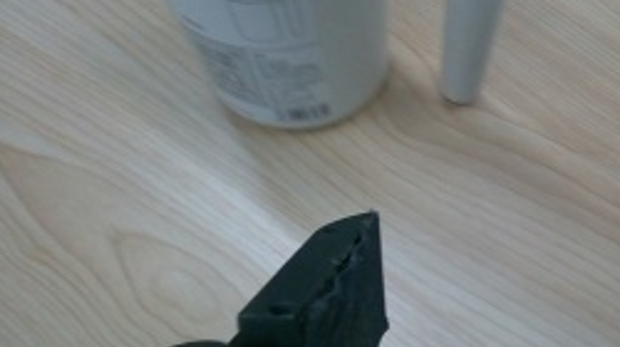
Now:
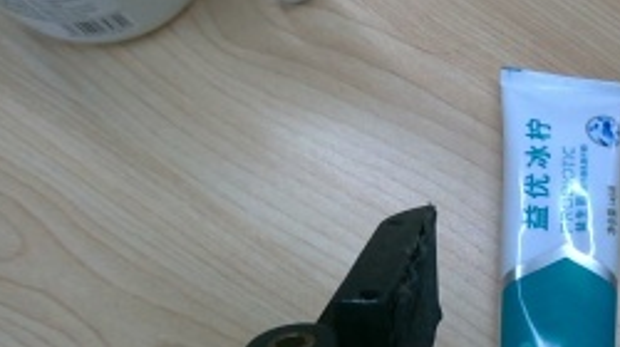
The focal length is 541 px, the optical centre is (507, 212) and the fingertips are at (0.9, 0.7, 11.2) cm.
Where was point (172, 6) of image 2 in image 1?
[358, 102]
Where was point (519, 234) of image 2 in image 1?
out of view
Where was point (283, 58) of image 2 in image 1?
[452, 150]
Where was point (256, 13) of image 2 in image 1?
[426, 112]
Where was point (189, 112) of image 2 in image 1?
[370, 193]
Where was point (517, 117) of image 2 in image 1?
out of view
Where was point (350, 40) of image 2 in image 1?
[509, 138]
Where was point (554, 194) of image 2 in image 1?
out of view
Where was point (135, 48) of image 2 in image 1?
[320, 135]
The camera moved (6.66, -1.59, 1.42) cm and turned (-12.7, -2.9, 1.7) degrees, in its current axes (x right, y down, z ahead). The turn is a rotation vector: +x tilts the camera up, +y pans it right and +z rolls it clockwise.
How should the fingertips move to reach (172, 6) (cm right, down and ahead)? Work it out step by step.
In image 1: (358, 102)
Lens distortion: small
With the camera's turn undone = (358, 102) rotated by (12.7, 2.9, -1.7) degrees = (372, -24)
Shift in x = 372 − 172 = 200 px
Pixels from centre = 372 − 507 = -135 px
Depth = (focal length × move right − pixels from centre × move ahead) / shift = (541 × 6.66 − (-135) × 1.42) / 200 = (3603.06 − (-191.7)) / 200 = 3794.76 / 200 = 19.0 cm
Right of the camera = (x − centre x) × depth / focal length = (172 − 507) × 19.0 / 541 = -11.8 cm
Down from the camera = (y − centre y) × depth / focal length = (6 − 212) × 19.0 / 541 = -7.2 cm
From the fingertips = (right, down, depth) − fingertips = (-11.8, -7.2, 19.0) − (0.9, 0.7, 11.2) = (-12.7, -7.9, 7.8) cm
Between the fingers? no
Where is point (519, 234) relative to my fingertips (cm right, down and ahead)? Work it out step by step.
In image 1: out of view, so can't triangulate
Estimated depth ≈ 16.5 cm
Right of the camera = (x − centre x) × depth / focal length = (519 − 507) × 16.5 / 541 = 0.4 cm
Down from the camera = (y − centre y) × depth / focal length = (234 − 212) × 16.5 / 541 = 0.7 cm
From the fingertips = (right, down, depth) − fingertips = (0.4, 0.7, 16.5) − (0.9, 0.7, 11.2) = (-0.5, 0.0, 5.3) cm
Between the fingers? no
